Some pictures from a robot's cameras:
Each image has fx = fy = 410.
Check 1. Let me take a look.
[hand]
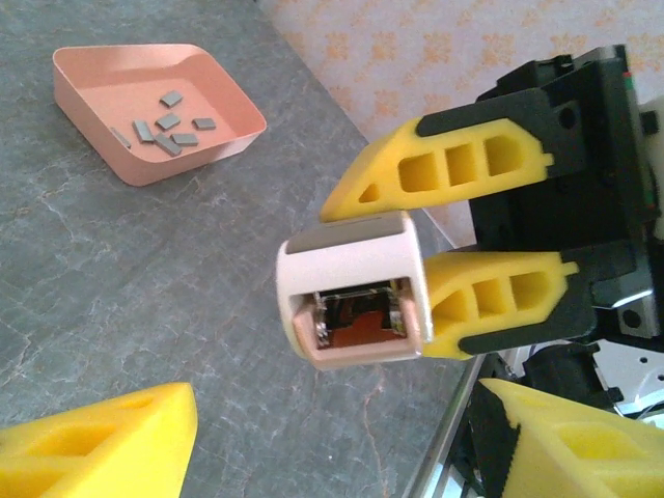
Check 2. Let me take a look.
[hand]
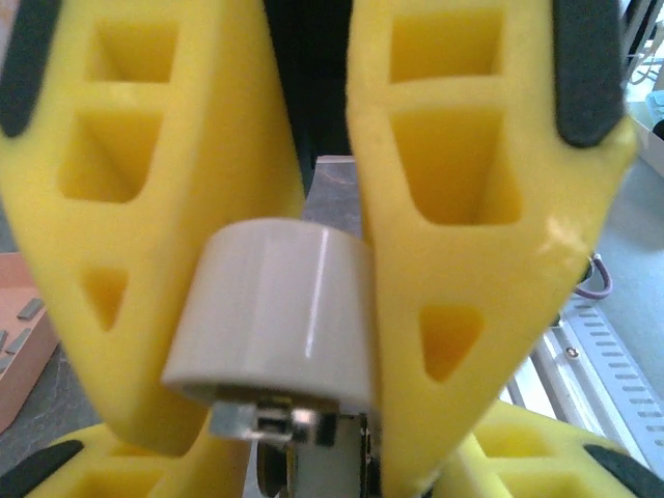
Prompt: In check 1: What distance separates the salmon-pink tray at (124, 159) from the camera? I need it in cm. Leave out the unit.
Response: 34.1

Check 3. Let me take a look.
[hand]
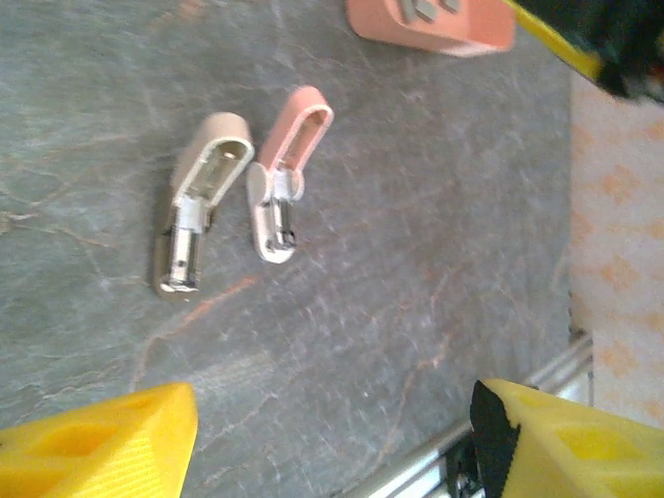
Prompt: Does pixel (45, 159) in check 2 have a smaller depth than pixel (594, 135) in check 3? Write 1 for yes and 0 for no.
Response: 1

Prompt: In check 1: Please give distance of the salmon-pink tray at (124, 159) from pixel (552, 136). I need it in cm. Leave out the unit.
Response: 32.8

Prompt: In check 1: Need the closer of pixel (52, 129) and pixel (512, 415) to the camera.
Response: pixel (512, 415)

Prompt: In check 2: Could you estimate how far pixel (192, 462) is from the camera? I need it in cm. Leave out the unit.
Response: 5.9

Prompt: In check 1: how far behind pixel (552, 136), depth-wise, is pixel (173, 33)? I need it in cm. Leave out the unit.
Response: 41.1

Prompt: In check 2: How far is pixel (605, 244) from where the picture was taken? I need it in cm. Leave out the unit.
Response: 46.4

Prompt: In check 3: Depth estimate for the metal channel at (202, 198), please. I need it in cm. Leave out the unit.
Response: 22.7

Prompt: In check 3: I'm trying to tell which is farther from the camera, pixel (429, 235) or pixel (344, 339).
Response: pixel (429, 235)

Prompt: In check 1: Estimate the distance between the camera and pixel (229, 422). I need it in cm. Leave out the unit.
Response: 31.0

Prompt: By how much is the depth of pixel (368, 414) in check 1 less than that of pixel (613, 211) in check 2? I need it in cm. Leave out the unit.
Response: 12.1

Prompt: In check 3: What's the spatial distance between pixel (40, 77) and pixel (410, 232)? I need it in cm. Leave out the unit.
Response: 28.6

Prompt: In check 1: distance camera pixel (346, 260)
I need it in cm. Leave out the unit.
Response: 7.5

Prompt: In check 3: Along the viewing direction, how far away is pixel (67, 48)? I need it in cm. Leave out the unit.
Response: 20.0

